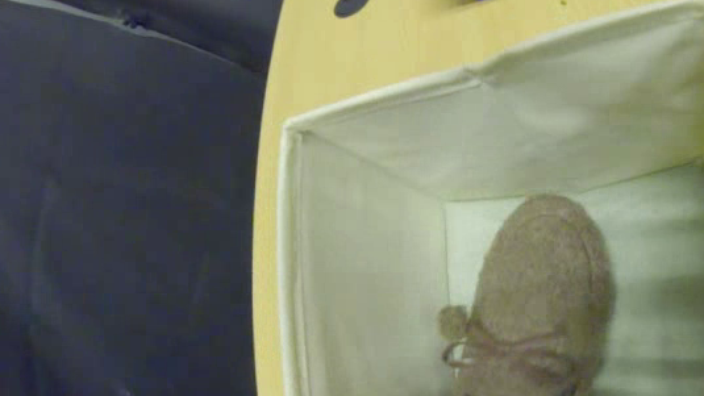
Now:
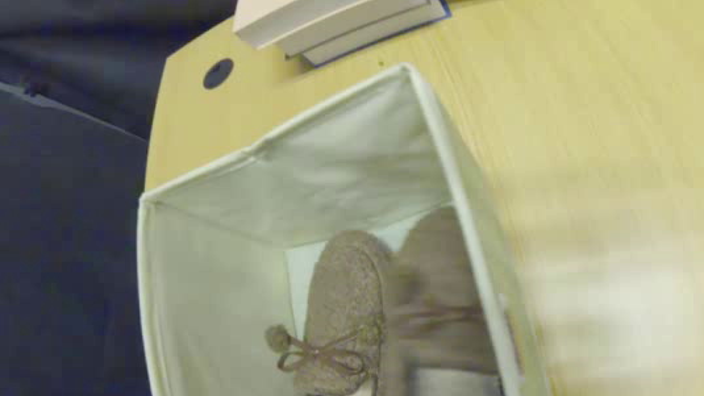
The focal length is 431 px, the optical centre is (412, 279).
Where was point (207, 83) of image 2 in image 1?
[338, 12]
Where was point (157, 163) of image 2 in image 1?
[279, 96]
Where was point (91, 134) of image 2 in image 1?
[195, 67]
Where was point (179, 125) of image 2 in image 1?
[304, 57]
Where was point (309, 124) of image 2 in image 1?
[571, 44]
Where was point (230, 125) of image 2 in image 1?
[370, 58]
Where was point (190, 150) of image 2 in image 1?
[320, 83]
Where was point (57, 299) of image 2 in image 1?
[148, 238]
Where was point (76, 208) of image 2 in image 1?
[178, 143]
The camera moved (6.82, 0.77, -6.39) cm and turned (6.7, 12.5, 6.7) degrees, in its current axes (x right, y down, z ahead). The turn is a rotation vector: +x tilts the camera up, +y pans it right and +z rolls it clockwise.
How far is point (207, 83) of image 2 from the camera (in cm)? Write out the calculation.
Match in image 1: (338, 12)
Lens distortion: too large to triangulate
Depth by eye ≈ 52.2 cm
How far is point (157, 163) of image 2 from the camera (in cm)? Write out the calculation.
Match in image 1: (279, 96)
Lens distortion: too large to triangulate
Depth by eye ≈ 52.8 cm
